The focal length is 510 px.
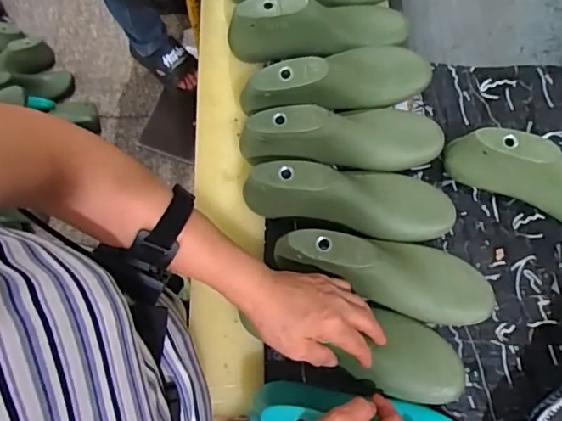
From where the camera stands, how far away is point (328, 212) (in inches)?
21.84

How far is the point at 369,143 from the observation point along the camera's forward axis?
1.905 feet

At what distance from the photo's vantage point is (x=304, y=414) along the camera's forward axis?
46.2 centimetres

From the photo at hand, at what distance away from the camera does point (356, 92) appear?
61.1cm

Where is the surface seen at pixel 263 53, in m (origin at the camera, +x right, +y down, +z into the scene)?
(-0.022, -0.197, 0.639)

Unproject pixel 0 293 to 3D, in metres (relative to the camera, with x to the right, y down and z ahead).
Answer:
(-0.129, 0.038, 0.238)

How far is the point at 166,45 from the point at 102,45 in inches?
9.50

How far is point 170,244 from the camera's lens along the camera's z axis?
1.377 feet

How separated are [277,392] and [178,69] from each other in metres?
1.03

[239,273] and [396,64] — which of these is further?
[396,64]

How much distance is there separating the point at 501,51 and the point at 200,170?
1.625 feet

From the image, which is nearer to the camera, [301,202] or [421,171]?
[301,202]

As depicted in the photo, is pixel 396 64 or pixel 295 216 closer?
pixel 295 216

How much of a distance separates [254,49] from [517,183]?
0.35 meters

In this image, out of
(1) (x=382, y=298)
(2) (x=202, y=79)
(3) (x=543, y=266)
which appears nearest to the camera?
(1) (x=382, y=298)

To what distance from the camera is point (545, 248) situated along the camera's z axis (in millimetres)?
609

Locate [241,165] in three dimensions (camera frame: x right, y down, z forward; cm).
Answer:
(-4.9, -5.6, 64.0)

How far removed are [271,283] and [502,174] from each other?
0.30m

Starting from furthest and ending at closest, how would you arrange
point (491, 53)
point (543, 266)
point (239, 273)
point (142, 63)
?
point (142, 63) > point (491, 53) > point (543, 266) > point (239, 273)

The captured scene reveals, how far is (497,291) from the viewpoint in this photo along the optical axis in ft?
1.94

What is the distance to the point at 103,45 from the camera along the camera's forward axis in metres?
1.44

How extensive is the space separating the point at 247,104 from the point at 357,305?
0.26m

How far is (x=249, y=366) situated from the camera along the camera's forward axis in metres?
0.57
